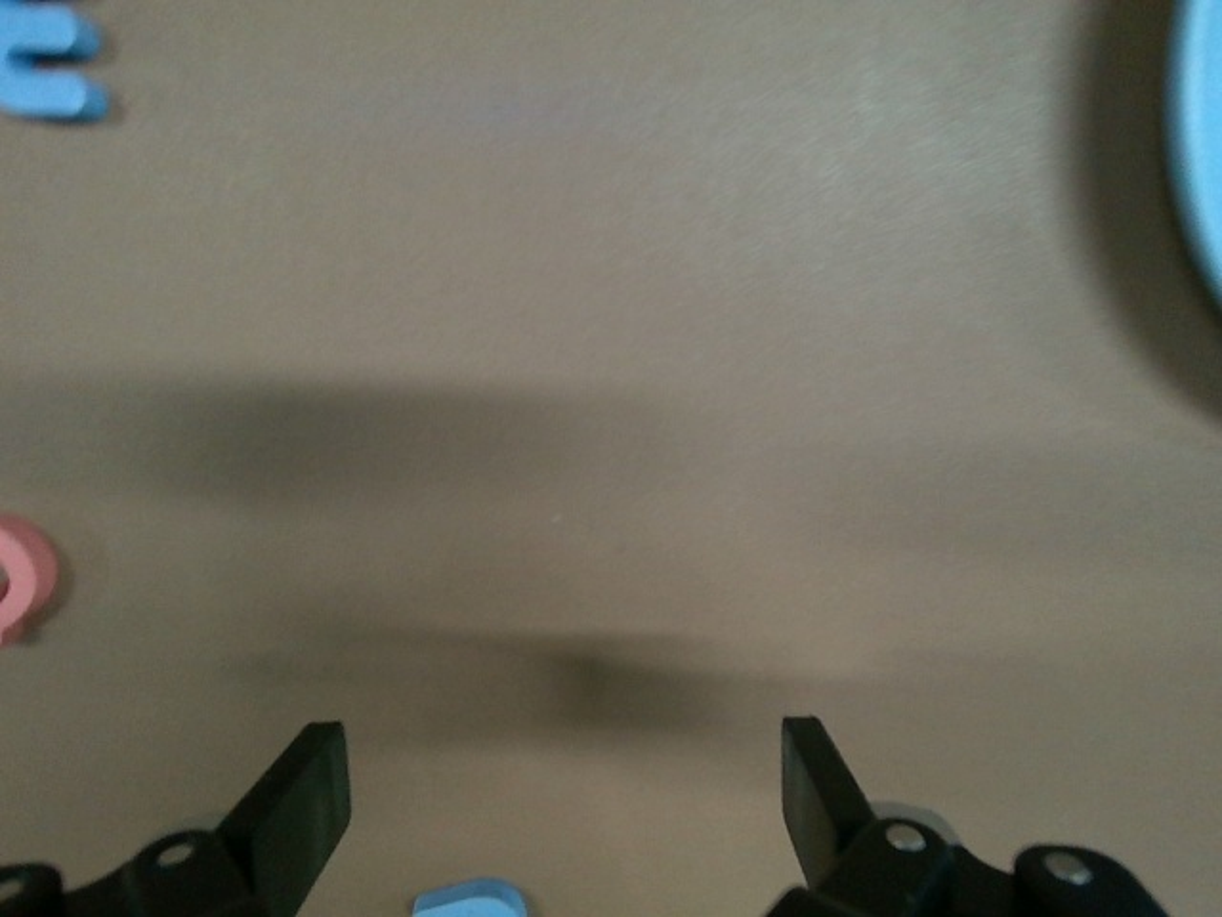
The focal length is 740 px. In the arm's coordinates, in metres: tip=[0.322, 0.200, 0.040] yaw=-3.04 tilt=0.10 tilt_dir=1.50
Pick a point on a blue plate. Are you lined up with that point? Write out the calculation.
Blue plate: at (1190, 176)
Spot straight below the gripper: (578, 637)
Error right in the picture ≈ 0.138 m
Error up in the picture ≈ 0.120 m
Picture right, in the arm's axes = (cos(yaw), sin(yaw)) = (cos(-3.04), sin(-3.04)) = (-0.995, -0.101)
Picture up, in the arm's axes = (-sin(yaw), cos(yaw)) = (0.101, -0.995)
Move = error right * picture right + error up * picture up = 0.138 * (-0.995, -0.101) + 0.120 * (0.101, -0.995) = (-0.125, -0.133) m
New position = tip + move = (0.322, 0.200) + (-0.125, -0.133) = (0.197, 0.067) m
Length of the move = sqrt((-0.125)^2 + (-0.133)^2) = 0.183 m
Lined up (within 0.02 m)? 0.183 >= 0.02, so no
